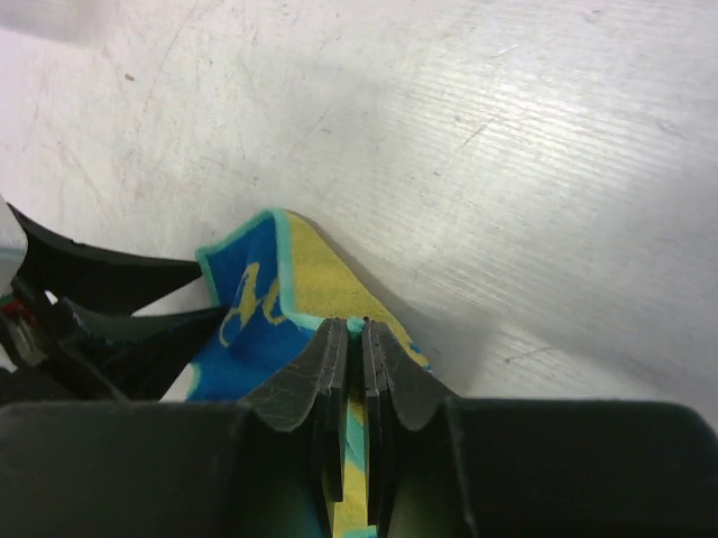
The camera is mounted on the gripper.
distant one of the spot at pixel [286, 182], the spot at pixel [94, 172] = the spot at pixel [94, 172]
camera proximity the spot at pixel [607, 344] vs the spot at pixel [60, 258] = the spot at pixel [607, 344]
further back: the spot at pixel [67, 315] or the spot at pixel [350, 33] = the spot at pixel [350, 33]
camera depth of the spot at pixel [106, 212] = 36.5 cm
